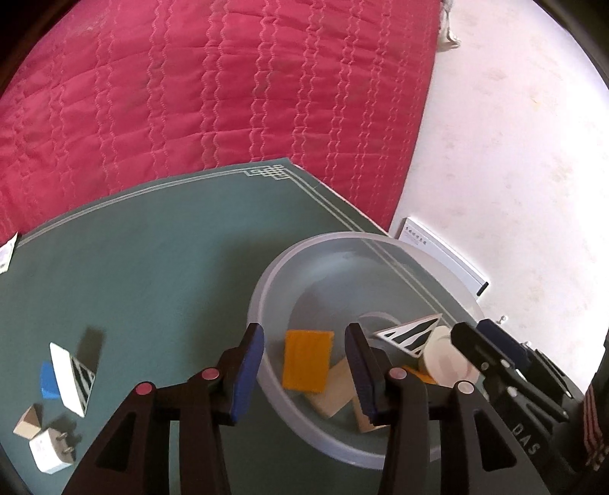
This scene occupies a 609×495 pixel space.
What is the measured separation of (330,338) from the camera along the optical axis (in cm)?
14.9

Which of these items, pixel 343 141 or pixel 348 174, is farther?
pixel 348 174

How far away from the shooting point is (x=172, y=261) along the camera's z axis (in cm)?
22.4

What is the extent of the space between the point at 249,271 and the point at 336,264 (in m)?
0.09

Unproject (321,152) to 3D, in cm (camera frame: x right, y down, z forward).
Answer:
(3.6, -27.6, 51.7)

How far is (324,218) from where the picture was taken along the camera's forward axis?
0.33m

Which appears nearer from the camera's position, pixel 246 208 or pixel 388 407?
pixel 388 407

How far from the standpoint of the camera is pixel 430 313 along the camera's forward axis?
0.23 metres

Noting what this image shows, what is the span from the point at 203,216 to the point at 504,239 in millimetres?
803

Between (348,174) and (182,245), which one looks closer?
(182,245)

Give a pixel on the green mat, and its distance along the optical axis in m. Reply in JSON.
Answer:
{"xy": [152, 267], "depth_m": 0.214}

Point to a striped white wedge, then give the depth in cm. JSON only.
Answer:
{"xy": [411, 331], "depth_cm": 16.4}

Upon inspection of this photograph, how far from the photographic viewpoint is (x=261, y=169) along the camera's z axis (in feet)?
1.39

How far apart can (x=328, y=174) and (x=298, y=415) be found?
56.1cm

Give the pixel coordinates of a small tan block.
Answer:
[29, 421]

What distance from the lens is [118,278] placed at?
0.633 ft

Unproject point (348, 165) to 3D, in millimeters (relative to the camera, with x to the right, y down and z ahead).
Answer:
(115, -275, 583)

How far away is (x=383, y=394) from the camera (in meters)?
0.07

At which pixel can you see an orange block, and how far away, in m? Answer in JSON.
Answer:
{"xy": [306, 360], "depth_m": 0.145}

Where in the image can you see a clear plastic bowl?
(263, 289)

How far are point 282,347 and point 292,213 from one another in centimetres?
20.8

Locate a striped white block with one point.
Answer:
(72, 375)

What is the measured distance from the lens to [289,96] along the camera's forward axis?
38.6 cm
